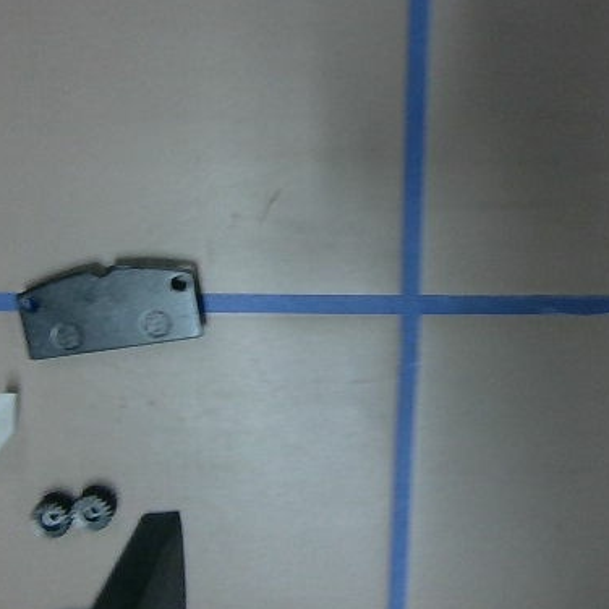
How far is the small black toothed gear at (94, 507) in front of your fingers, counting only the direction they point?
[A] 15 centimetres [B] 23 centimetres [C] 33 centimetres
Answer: B
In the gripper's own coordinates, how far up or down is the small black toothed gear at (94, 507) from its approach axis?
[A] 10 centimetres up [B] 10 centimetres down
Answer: B
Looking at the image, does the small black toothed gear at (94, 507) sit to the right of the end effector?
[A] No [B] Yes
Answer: A
